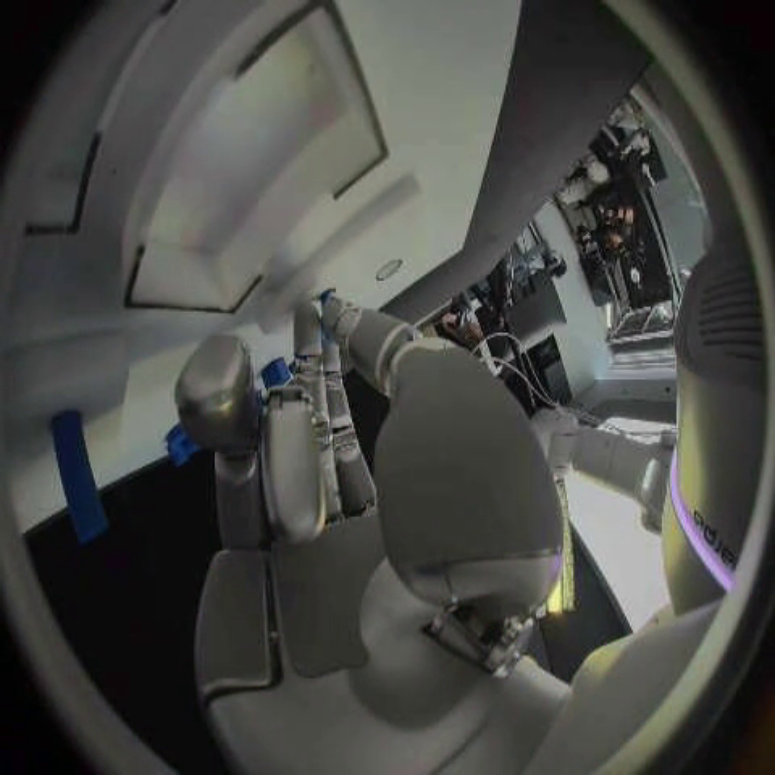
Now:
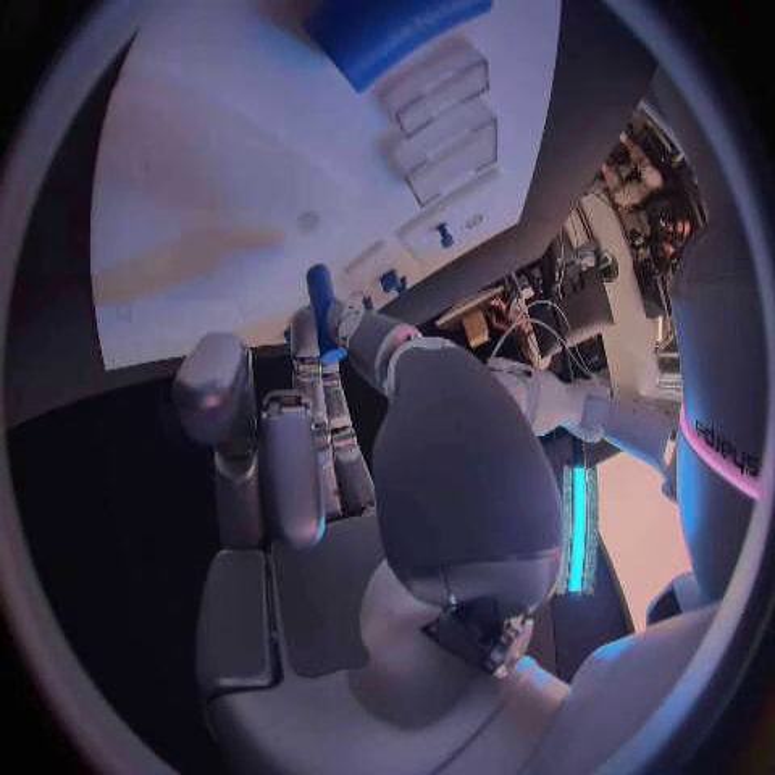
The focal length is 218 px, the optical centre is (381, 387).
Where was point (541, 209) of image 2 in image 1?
[493, 227]
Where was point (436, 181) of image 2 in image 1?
[235, 260]
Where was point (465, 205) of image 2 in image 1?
[364, 254]
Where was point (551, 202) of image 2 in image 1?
[506, 218]
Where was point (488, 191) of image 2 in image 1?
[405, 221]
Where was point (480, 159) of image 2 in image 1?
[337, 162]
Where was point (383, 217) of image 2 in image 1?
[204, 326]
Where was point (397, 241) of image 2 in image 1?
[261, 334]
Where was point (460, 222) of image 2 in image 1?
[365, 276]
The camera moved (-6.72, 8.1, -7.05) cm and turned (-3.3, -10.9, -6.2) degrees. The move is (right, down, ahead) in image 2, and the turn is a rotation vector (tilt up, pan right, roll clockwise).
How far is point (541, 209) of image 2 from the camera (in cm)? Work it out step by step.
In image 1: (493, 227)
Lens distortion: too large to triangulate
Estimated depth: about 25.2 cm
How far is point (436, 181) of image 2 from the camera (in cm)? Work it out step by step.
In image 1: (235, 260)
Lens distortion: too large to triangulate
Estimated depth: about 12.5 cm
